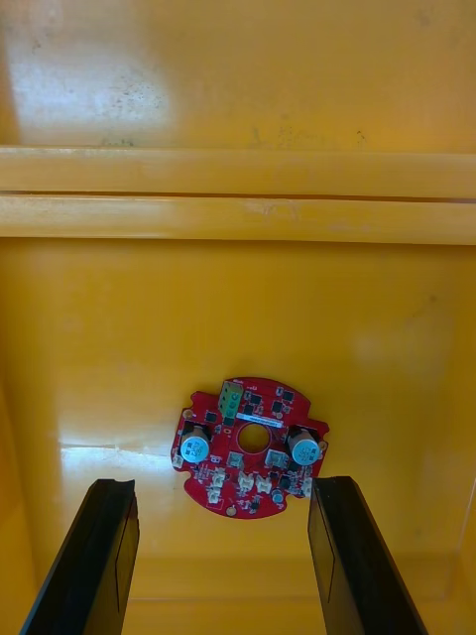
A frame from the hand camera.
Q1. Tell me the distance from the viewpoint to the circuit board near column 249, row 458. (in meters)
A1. 0.23 meters

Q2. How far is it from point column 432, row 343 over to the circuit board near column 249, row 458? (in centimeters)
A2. 13 centimeters

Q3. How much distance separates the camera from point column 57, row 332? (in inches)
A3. 9 inches

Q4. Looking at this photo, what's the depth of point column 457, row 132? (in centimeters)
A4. 19 centimeters

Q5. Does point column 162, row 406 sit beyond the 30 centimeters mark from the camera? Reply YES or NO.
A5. NO

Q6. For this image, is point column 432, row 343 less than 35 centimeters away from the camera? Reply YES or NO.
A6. YES

